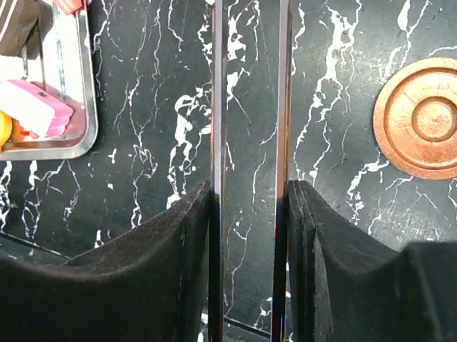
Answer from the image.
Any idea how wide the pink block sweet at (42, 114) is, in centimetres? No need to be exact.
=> About 4 cm, judging by the image.
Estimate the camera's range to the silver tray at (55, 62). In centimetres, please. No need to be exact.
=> Estimated at 42 cm.
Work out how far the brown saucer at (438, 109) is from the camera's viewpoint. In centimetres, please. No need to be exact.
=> That's 35 cm.
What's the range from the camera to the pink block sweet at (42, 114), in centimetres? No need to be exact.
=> 40 cm, roughly.
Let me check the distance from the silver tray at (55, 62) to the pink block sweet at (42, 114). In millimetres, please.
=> Approximately 62 mm.
